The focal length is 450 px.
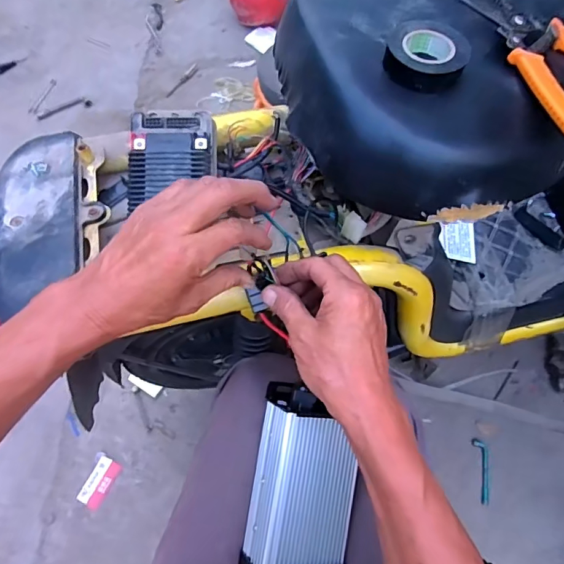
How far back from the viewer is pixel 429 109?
0.335 meters

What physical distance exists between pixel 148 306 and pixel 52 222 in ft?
0.651

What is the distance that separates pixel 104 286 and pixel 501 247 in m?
0.559

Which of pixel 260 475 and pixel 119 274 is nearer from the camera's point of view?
pixel 119 274

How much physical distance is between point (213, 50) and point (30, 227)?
53.09 inches

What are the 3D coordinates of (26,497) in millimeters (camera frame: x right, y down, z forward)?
(-490, 415, 864)

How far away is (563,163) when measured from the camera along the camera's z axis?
373 mm

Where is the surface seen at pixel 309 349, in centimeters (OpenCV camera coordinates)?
(2.1, 5.1, 34.1)

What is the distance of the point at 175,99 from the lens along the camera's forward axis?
1.454 metres

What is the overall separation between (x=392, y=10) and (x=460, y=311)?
15.38 inches

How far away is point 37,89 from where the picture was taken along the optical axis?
4.617 feet

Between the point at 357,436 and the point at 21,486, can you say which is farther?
the point at 21,486

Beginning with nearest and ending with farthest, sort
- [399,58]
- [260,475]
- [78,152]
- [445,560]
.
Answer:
[445,560], [399,58], [260,475], [78,152]

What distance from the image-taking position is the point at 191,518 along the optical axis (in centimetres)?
46.8

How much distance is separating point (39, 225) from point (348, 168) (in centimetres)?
31.7

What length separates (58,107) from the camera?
4.580 feet

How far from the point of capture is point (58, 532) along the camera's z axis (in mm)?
843

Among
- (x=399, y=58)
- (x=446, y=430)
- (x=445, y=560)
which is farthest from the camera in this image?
(x=446, y=430)

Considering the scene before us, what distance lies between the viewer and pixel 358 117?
340mm

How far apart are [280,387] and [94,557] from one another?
0.643 metres

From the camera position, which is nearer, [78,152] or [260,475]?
[260,475]

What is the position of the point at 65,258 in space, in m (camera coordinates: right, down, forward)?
(-0.207, -0.023, 0.431)

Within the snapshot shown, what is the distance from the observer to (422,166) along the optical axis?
334 mm
